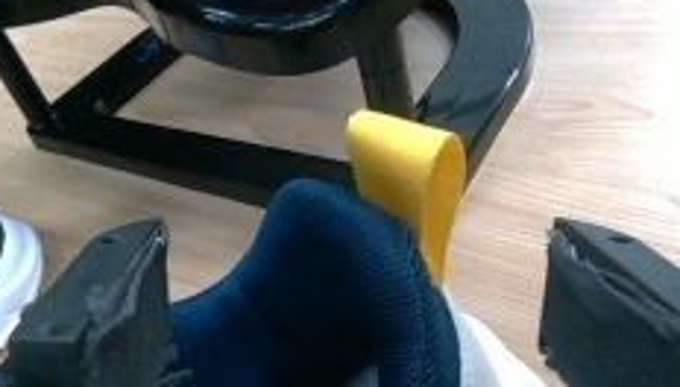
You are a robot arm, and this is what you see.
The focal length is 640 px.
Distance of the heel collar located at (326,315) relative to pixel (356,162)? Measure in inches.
about 1.5 inches
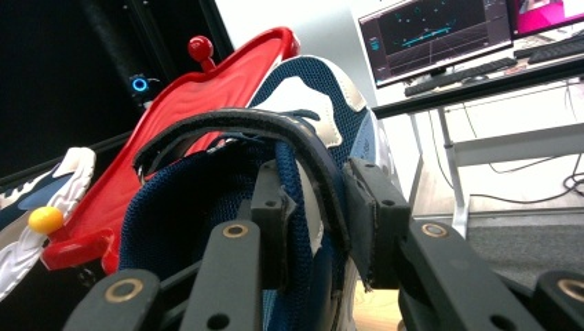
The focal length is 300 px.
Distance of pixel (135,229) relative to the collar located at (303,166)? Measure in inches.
about 2.3 inches
